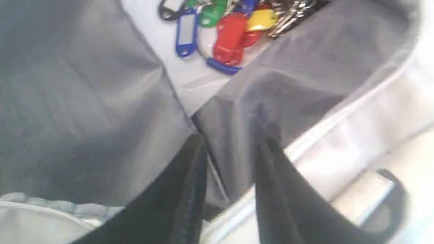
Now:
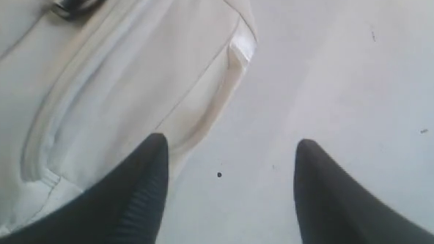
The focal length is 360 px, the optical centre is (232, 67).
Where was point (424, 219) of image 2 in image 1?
out of view
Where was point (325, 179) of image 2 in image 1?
on the gripper
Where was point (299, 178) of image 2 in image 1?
on the gripper
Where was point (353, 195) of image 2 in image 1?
on the gripper
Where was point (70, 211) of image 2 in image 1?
on the gripper
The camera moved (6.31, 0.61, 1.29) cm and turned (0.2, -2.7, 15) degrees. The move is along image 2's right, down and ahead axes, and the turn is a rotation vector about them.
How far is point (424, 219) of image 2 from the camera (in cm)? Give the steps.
Same point in image 1: out of view, so can't triangulate
Estimated depth ≈ 32.3 cm
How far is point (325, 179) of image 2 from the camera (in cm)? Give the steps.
Same point in image 1: it moves with the camera, so can't triangulate
Estimated depth ≈ 9.1 cm
